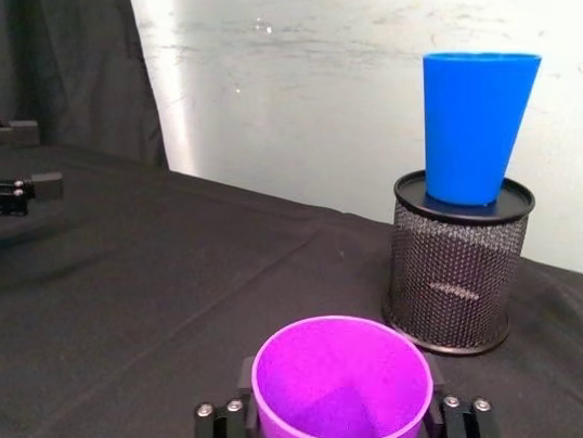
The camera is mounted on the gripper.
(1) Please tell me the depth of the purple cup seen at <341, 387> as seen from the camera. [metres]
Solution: 0.16 metres
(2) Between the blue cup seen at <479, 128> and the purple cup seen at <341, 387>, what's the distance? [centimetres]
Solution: 15 centimetres
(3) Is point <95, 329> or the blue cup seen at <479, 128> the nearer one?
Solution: the blue cup seen at <479, 128>
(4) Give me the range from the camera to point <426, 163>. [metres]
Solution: 0.26 metres
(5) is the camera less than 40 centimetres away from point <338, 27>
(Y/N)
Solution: N
